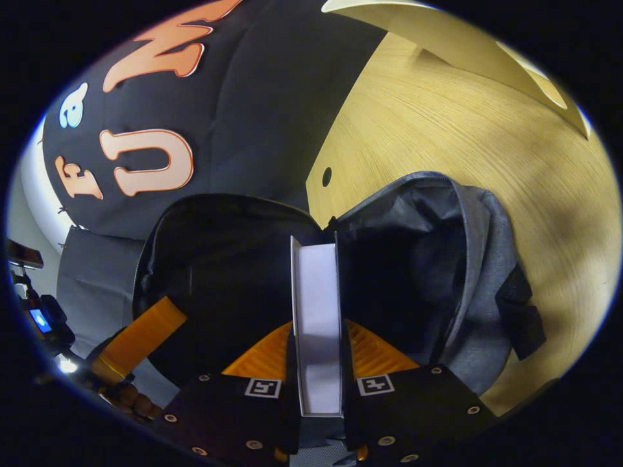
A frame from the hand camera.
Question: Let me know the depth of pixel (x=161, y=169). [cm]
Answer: ~49.1 centimeters

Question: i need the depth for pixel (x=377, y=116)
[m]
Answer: ~0.317 meters

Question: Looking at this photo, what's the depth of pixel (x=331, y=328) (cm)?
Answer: ~12.7 centimeters

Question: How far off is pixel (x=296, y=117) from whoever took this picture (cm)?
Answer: ~48.0 centimeters

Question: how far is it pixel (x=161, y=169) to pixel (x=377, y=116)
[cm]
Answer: ~60.3 centimeters

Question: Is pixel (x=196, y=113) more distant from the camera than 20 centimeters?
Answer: yes

